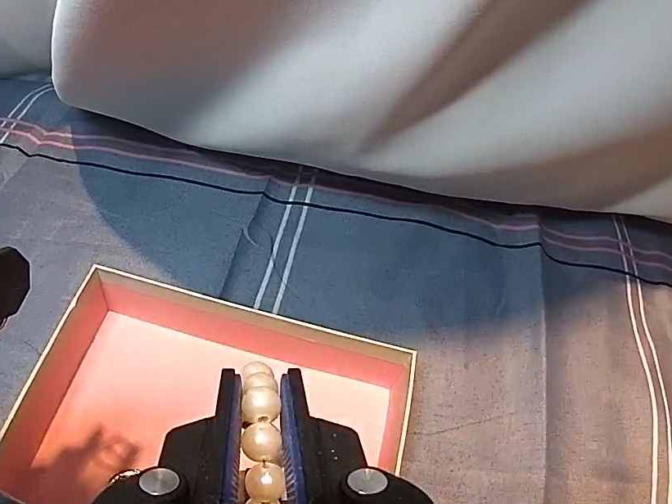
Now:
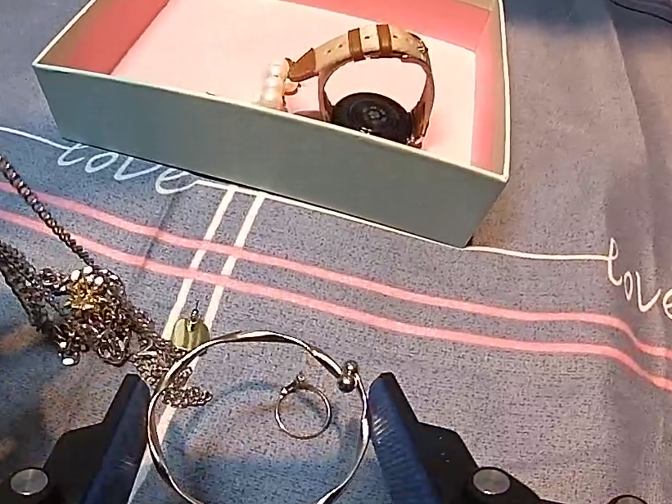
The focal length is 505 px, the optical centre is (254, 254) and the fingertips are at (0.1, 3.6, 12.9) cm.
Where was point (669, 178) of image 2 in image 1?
[566, 499]
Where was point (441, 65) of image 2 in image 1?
[354, 416]
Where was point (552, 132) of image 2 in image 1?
[451, 483]
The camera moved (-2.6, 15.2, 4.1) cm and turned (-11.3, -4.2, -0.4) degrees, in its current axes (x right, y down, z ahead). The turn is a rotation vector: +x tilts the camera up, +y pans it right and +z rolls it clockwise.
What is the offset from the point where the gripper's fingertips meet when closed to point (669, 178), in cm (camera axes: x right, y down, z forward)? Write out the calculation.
Match in image 1: (566, 499)
Lens distortion: too large to triangulate
Depth ≈ 21.7 cm
Right of the camera ≈ 24.2 cm
Down from the camera ≈ -4.4 cm
From the fingertips = (right, down, depth) - fingertips = (24.2, -4.4, 21.7) - (0.1, 3.6, 12.9) = (24.1, -8.0, 8.8) cm
Would the fingertips close on that exact spot? no
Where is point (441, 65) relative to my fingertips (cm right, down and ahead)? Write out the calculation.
Match in image 1: (354, 416)
Lens distortion: too large to triangulate
Depth ≈ 26.6 cm
Right of the camera ≈ 10.9 cm
Down from the camera ≈ -11.0 cm
From the fingertips = (right, down, depth) - fingertips = (10.9, -11.0, 26.6) - (0.1, 3.6, 12.9) = (10.8, -14.6, 13.7) cm
Would the fingertips close on that exact spot? no
